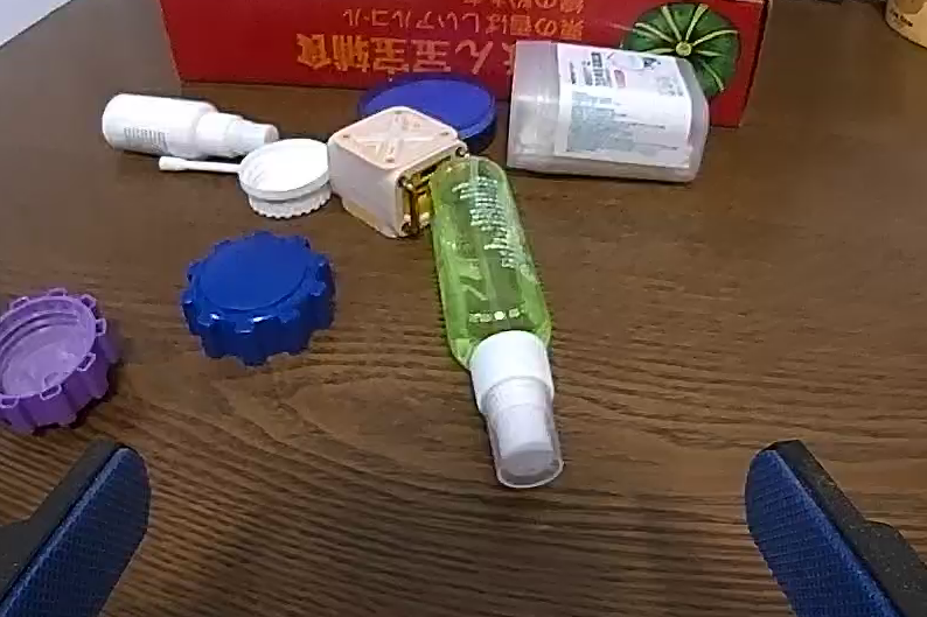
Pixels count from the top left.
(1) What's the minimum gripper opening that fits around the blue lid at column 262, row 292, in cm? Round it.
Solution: 5 cm
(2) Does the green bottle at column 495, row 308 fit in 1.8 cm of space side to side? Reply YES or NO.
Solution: NO
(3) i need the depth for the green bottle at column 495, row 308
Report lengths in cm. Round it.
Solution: 21 cm
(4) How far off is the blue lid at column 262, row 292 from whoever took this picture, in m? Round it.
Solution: 0.23 m
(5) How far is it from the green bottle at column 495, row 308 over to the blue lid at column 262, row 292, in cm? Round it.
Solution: 8 cm
